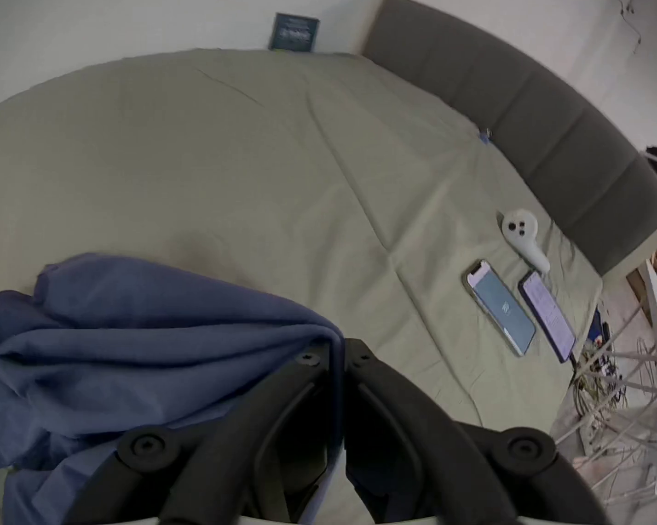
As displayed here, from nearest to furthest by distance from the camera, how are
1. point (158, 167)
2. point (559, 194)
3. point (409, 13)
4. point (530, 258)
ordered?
point (158, 167) → point (530, 258) → point (559, 194) → point (409, 13)

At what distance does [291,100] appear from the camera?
37.7 cm

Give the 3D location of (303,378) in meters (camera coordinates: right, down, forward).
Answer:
(-0.008, 0.039, 0.083)

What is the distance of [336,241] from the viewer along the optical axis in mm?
259

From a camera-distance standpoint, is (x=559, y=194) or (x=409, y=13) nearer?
(x=559, y=194)

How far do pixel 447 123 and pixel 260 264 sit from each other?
1.711 feet

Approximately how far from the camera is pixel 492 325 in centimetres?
26.9

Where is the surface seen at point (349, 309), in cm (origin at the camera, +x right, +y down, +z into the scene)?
(1.8, 4.2, 22.7)

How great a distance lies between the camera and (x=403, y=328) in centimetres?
23.3

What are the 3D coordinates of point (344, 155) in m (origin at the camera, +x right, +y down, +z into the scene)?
(0.022, -0.145, 0.334)

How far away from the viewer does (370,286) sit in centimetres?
24.5

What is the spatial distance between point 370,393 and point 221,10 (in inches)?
38.93

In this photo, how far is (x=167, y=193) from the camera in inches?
8.90

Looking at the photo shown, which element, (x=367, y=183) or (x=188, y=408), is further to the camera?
(x=367, y=183)

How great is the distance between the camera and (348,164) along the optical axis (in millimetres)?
326

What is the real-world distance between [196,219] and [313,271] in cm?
12.1

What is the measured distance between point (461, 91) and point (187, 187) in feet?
2.317

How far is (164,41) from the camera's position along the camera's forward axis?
1.625 ft

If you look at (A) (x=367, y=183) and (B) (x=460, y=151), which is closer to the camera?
(A) (x=367, y=183)

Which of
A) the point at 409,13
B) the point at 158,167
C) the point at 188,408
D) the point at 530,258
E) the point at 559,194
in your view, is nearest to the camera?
the point at 188,408

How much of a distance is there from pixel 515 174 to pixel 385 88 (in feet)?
1.220

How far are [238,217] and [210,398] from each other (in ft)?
0.530

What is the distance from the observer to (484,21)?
15.92 inches
